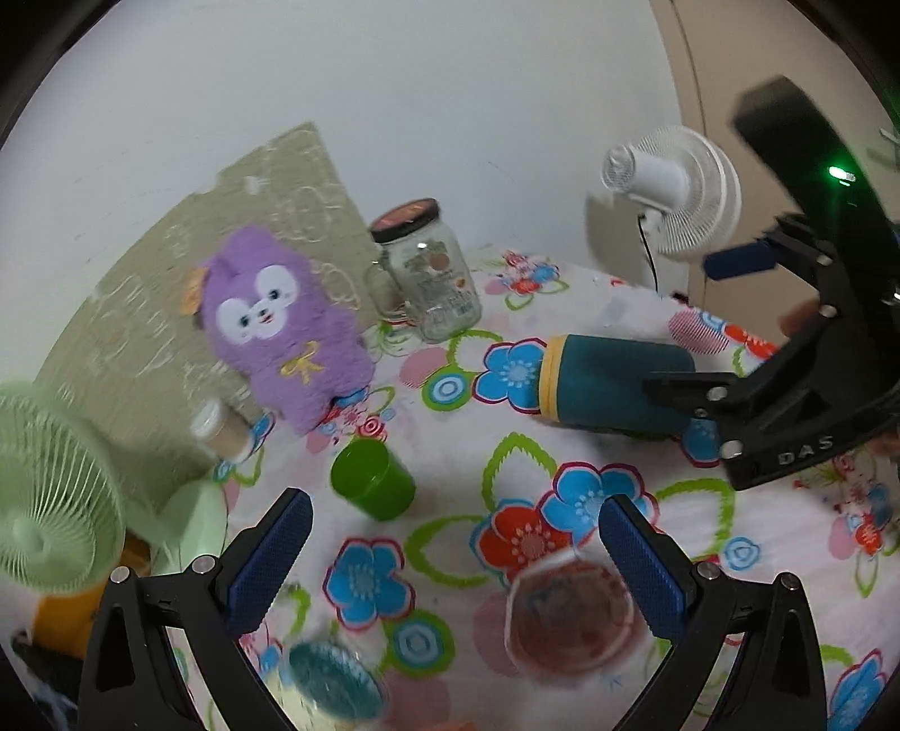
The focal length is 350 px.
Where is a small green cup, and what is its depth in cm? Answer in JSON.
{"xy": [364, 465], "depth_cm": 25.6}
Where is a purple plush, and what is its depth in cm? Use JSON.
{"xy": [270, 321], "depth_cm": 29.5}
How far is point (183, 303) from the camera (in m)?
0.28
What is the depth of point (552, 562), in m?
0.13
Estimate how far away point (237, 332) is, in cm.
28.9
